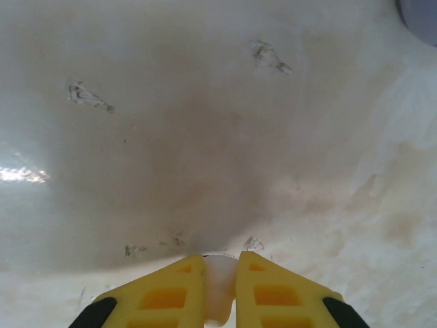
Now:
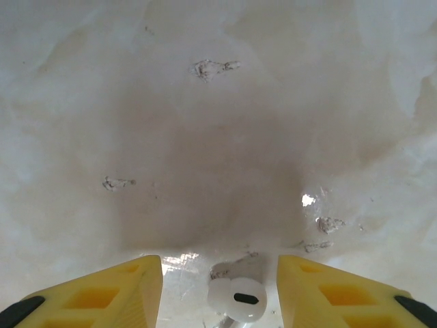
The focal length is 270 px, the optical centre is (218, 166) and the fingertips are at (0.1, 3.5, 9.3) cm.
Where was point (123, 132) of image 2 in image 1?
[139, 48]
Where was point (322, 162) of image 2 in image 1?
[283, 195]
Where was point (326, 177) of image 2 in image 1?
[278, 207]
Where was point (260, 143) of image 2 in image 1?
[255, 151]
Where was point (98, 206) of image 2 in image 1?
[43, 107]
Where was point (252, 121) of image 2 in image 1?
[264, 129]
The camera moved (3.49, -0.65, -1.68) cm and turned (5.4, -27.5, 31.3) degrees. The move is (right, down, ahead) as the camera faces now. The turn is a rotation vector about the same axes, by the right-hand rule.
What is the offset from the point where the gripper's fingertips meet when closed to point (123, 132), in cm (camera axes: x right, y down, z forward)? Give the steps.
In image 1: (139, 48)
Lens distortion: small
Corrected for the turn = (139, 48) rotated by (-5.4, 27.5, -31.3) degrees = (227, 102)
Shift in x = 227 - 123 = 104 px
Pixels from centre = 227 - 218 = 9 px
Depth = (focal length * move right - pixels from centre * move ahead) / shift = (270 * 3.49 - 9 * (-1.68)) / 104 = (942.3 - (-15.12)) / 104 = 957.42 / 104 = 9.2 cm
Right of the camera = (x - centre x) * depth / focal length = (123 - 218) * 9.2 / 270 = -3.2 cm
Down from the camera = (y - centre y) * depth / focal length = (132 - 166) * 9.2 / 270 = -1.2 cm
Offset = (right, down, depth) - fingertips = (-3.2, -1.2, 9.2) - (0.1, 3.5, 9.3) = (-3.3, -4.7, -0.1) cm
Between the fingers? no
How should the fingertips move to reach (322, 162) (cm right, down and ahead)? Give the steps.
In image 1: (283, 195)
Lens distortion: small
Corrected for the turn = (283, 195) rotated by (-5.4, 27.5, -31.3) degrees = (463, 140)
Shift in x = 463 - 322 = 141 px
Pixels from centre = 463 - 218 = 245 px
Depth = (focal length * move right - pixels from centre * move ahead) / shift = (270 * 3.49 - 245 * (-1.68)) / 141 = (942.3 - (-411.6)) / 141 = 1353.9 / 141 = 9.6 cm
Right of the camera = (x - centre x) * depth / focal length = (322 - 218) * 9.6 / 270 = 3.7 cm
Down from the camera = (y - centre y) * depth / focal length = (162 - 166) * 9.6 / 270 = -0.1 cm
Offset = (right, down, depth) - fingertips = (3.7, -0.1, 9.6) - (0.1, 3.5, 9.3) = (3.6, -3.6, 0.3) cm
Between the fingers? no
